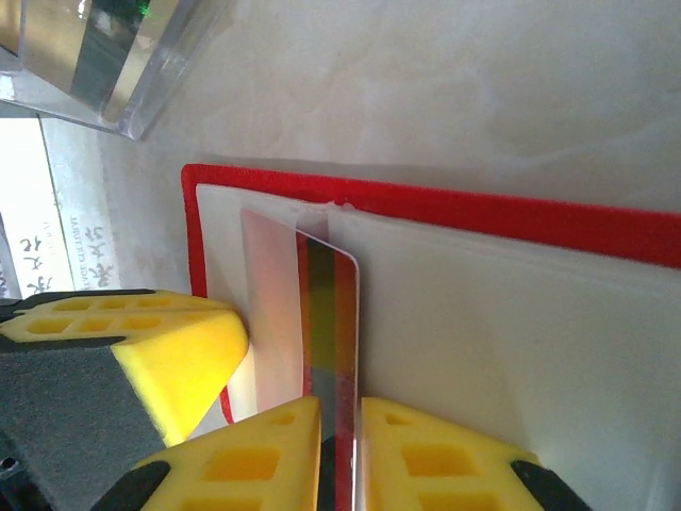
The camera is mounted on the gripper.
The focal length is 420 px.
How far forward along the tool axis does the red credit card near (x=332, y=309) sit relative to the gripper's fingertips? [meters]
~0.012 metres

sideways and vertical correction to aim the gripper at the red credit card near (x=332, y=309)? [meters]
Left 0.002 metres / up 0.021 metres

